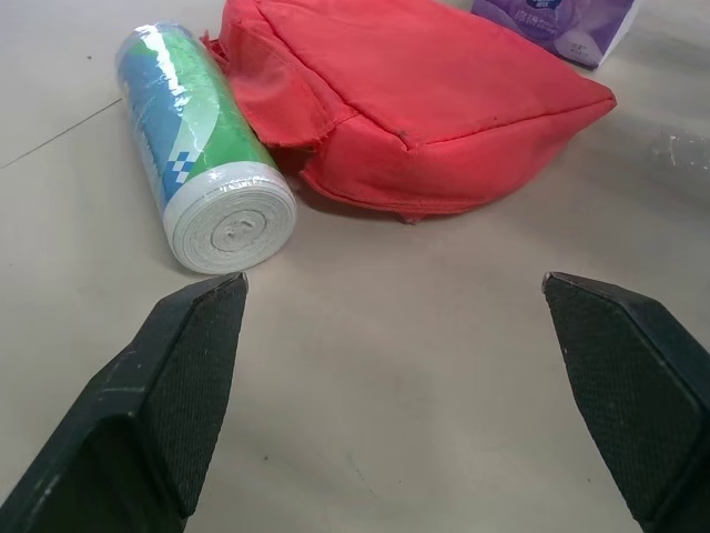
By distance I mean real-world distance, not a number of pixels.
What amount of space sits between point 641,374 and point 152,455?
73 millimetres

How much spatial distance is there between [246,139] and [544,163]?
150mm

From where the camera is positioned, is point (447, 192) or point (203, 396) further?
point (447, 192)

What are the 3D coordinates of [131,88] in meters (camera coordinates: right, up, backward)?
(-0.105, 0.085, -0.203)

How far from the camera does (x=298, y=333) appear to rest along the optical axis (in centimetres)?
16.3

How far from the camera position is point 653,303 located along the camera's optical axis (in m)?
0.074

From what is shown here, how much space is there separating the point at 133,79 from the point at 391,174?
130mm

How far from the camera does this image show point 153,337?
67 mm

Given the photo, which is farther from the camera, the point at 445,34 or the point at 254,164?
the point at 445,34

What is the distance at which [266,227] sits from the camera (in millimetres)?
174

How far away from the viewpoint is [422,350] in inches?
6.29

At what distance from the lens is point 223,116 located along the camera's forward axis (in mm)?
181

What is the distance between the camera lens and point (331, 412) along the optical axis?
142 millimetres

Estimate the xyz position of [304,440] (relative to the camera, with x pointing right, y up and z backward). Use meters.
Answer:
(-0.016, -0.053, -0.135)

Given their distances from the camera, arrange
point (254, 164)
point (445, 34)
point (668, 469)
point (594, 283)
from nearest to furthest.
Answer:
point (668, 469) → point (594, 283) → point (254, 164) → point (445, 34)

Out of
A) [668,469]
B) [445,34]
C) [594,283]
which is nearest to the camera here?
[668,469]

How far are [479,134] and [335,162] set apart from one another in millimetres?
64

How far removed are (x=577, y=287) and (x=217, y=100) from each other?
16.3 cm

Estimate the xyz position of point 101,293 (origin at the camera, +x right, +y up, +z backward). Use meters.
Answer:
(-0.098, -0.010, -0.168)

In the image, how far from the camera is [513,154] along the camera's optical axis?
204mm

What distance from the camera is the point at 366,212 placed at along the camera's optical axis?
0.671 feet

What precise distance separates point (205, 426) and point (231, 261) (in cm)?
11.2

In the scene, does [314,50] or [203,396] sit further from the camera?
[314,50]
